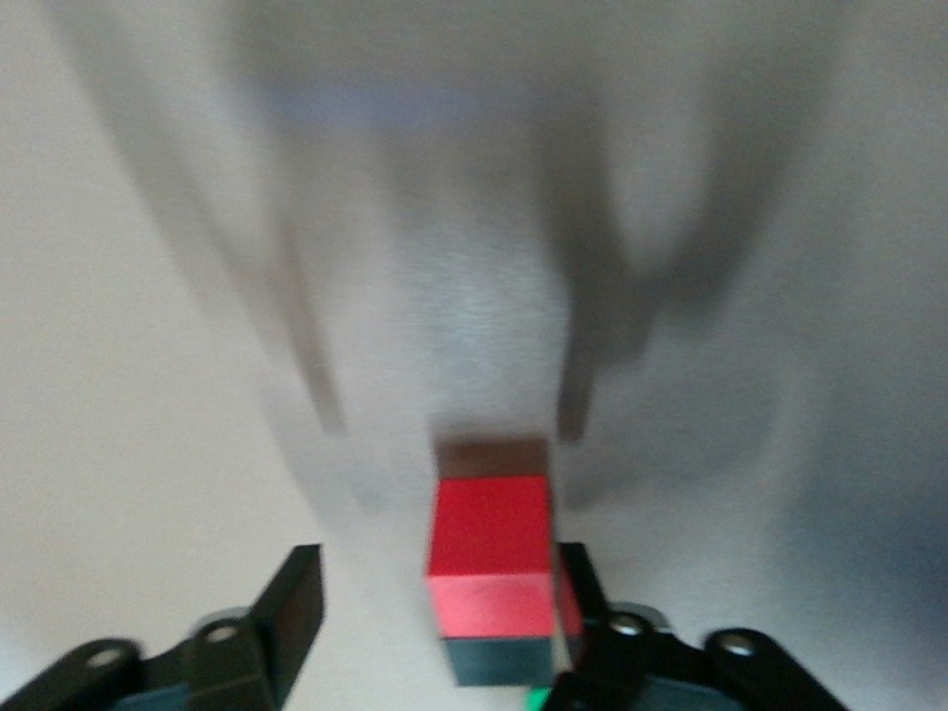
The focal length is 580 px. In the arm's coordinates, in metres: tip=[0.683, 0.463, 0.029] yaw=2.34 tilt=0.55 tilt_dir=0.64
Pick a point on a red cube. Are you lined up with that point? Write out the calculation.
Red cube: at (489, 551)
Going straight down, the gripper lands at: (439, 566)
Gap right in the picture ≈ 0.014 m
Gap up in the picture ≈ 0.004 m
Picture right, in the arm's axes = (cos(yaw), sin(yaw)) = (cos(2.34), sin(2.34)) = (-0.696, 0.718)
Picture up, in the arm's axes = (-sin(yaw), cos(yaw)) = (-0.718, -0.696)
Move = gap right × picture right + gap up × picture up = 0.014 × (-0.696, 0.718) + 0.004 × (-0.718, -0.696) = (-0.013, 0.007) m
Target = tip + move = (0.683, 0.463) + (-0.013, 0.007) = (0.670, 0.470) m
Length of the move = √((-0.013)² + 0.007²) = 0.015 m
Lined up (within 0.02 m)? 0.015 < 0.02, so yes
